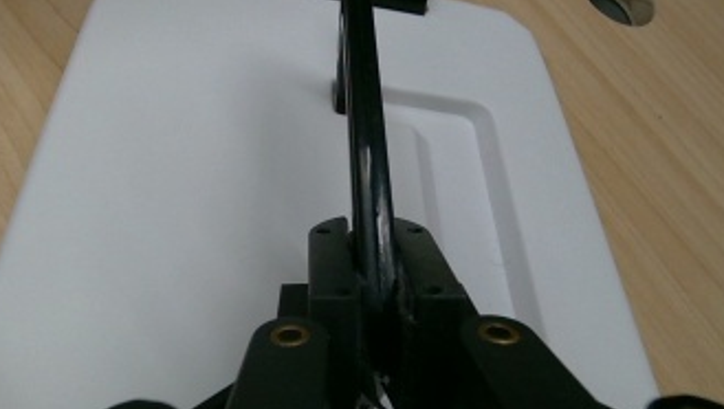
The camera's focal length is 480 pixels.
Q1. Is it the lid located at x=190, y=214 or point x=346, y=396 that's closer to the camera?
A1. Point x=346, y=396 is nearer.

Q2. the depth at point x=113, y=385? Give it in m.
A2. Maybe 0.124 meters.

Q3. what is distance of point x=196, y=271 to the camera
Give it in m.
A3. Maybe 0.153 meters.

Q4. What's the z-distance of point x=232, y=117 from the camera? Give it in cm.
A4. About 18.2 centimeters from the camera.

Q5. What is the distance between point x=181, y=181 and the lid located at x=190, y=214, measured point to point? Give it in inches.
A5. Roughly 0.5 inches.

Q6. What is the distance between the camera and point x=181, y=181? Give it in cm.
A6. Roughly 16.4 centimeters.

